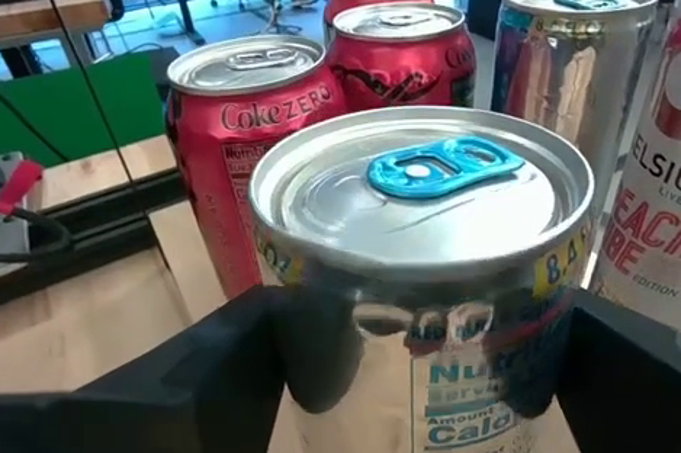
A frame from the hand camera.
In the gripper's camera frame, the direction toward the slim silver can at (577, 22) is up.
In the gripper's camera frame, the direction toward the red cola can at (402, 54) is up.
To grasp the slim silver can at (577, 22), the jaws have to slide right.
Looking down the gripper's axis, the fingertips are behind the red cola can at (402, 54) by 87 millimetres.
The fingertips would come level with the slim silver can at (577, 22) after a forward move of 64 millimetres.
